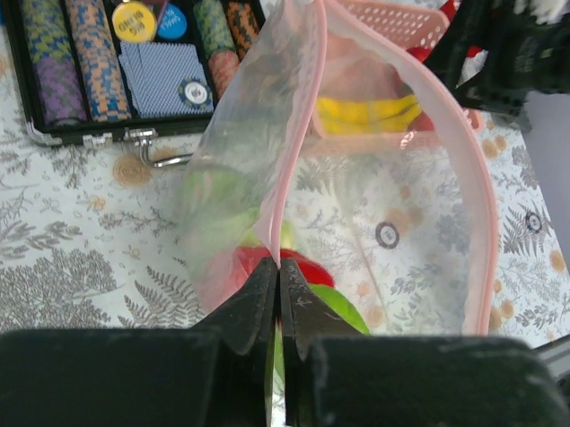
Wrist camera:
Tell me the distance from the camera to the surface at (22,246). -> It's about 14.6 inches away.
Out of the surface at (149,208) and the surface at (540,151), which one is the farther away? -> Looks like the surface at (540,151).
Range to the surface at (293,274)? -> Roughly 4.7 inches from the viewpoint.
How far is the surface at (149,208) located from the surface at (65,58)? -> Looks like 6.8 inches.
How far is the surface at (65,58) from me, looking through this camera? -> It's about 15.4 inches away.
